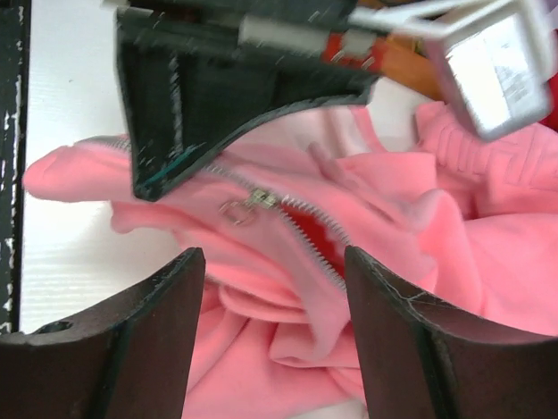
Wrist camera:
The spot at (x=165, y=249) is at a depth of 13.7 inches.
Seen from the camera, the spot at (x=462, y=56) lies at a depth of 5.0 inches.
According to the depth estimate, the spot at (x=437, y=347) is 2.5 inches from the camera.
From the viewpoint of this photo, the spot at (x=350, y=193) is 7.6 inches away.
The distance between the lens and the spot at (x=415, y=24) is 4.9 inches.
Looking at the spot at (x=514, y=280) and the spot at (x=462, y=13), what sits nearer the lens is the spot at (x=462, y=13).
